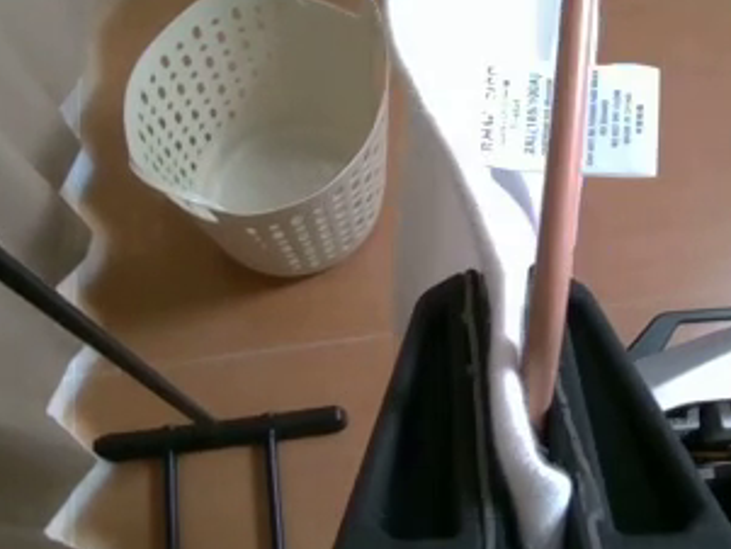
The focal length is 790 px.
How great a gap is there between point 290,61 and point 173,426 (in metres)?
0.641

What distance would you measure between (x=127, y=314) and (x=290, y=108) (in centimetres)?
46.6

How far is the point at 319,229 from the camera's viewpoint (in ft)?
4.004

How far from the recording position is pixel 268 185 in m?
1.452

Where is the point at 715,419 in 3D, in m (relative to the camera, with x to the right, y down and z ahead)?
(0.487, 0.201, 1.037)

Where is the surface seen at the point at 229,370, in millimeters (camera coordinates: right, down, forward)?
(-228, 166, 1359)

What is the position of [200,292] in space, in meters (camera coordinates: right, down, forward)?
(-0.288, 0.035, 1.429)

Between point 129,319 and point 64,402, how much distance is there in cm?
17.5

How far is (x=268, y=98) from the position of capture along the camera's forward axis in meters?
1.426

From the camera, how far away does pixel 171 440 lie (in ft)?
4.256

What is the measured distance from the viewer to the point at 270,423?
128.8cm

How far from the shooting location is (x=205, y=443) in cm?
129.4

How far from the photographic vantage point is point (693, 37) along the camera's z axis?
149.9 cm

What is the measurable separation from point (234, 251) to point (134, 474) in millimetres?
399

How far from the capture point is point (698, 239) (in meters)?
1.342

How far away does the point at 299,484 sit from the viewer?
125.6 cm

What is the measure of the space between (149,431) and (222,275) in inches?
11.85

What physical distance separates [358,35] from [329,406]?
1.951 feet
